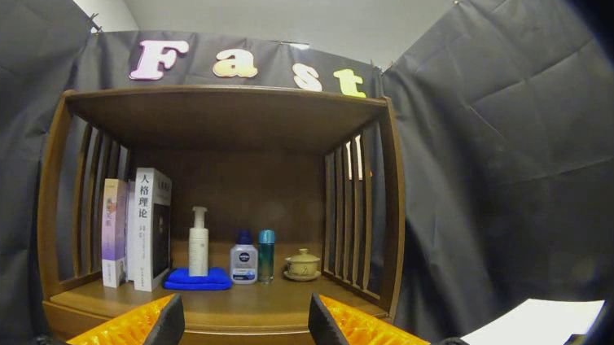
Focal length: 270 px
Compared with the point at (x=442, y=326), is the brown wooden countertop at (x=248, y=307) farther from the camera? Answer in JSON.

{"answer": false}

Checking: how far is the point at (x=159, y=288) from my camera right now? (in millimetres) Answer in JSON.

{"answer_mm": 401}

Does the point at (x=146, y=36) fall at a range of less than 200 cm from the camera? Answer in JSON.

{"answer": true}

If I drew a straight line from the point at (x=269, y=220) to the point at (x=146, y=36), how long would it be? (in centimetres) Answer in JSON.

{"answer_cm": 141.3}

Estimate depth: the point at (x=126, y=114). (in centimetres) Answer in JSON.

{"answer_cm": 38.6}

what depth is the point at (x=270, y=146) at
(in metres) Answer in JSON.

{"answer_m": 0.641}

